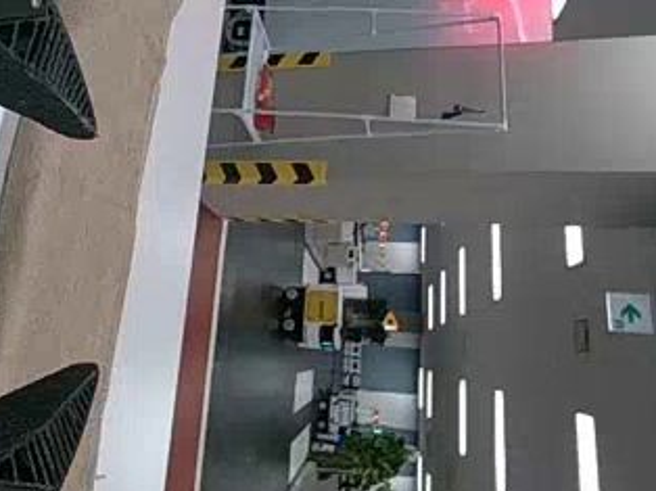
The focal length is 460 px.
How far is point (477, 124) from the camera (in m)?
1.879
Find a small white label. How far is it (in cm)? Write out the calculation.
Location: (629, 318)
Endpoints: (630, 293), (630, 333)
Apparent span = 333 - 293 = 40 px
True span ≈ 23.2 cm
Distance from the camera = focal length · true span / apparent span = 460 · 23.2 / 40 = 266.8 cm
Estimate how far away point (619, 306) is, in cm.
266.0
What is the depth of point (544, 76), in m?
2.116
